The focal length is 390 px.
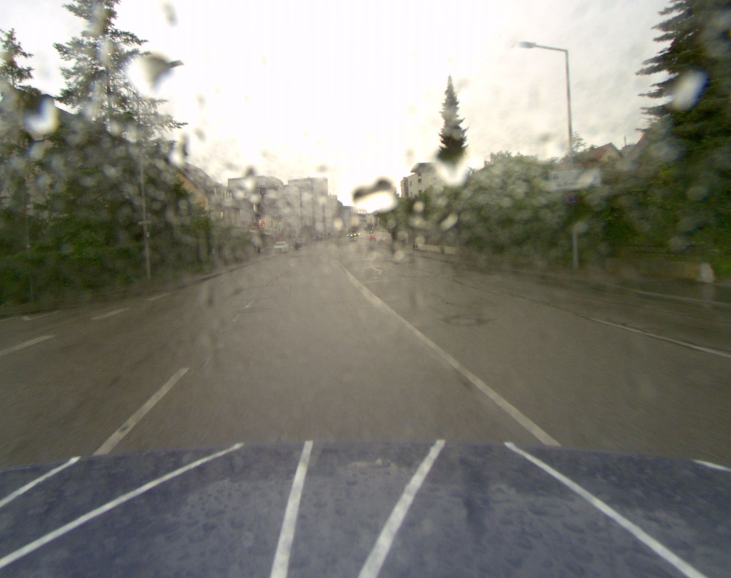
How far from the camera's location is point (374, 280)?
16.3 metres

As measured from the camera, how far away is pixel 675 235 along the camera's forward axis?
19.0m

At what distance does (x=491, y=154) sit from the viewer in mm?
57867

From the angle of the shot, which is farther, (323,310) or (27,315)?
(27,315)

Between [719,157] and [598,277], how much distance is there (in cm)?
877

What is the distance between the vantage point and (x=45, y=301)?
12412mm

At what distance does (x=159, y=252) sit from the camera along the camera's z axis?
1637 cm

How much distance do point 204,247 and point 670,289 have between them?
66.6ft

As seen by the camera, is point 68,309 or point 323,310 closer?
point 323,310

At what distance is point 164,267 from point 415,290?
11535 mm

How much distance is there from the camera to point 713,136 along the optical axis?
18.0 m

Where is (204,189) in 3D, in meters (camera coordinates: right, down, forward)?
(-17.31, -10.56, 38.61)

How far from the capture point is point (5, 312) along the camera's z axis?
11.9 meters

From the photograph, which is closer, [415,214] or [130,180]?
[130,180]

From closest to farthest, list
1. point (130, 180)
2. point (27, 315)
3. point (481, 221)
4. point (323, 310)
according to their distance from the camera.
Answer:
point (323, 310)
point (27, 315)
point (130, 180)
point (481, 221)

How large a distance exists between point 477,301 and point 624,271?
6.66 metres

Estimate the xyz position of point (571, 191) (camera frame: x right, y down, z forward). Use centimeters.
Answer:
(741, -365, 1531)

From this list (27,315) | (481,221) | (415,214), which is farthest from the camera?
(415,214)

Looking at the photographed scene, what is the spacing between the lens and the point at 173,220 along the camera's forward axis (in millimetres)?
16470

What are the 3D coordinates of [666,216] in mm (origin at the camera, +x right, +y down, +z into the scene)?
(13290, -3413, 19469)

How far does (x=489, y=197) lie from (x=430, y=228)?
1765cm

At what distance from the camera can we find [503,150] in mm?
57897

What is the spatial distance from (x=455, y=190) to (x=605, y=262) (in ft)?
42.1
